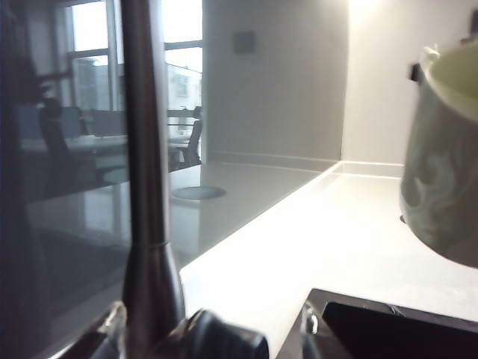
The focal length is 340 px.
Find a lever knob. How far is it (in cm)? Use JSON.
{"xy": [223, 342], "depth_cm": 14.7}
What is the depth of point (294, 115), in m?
0.773
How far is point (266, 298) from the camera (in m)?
0.426
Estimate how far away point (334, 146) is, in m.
1.206
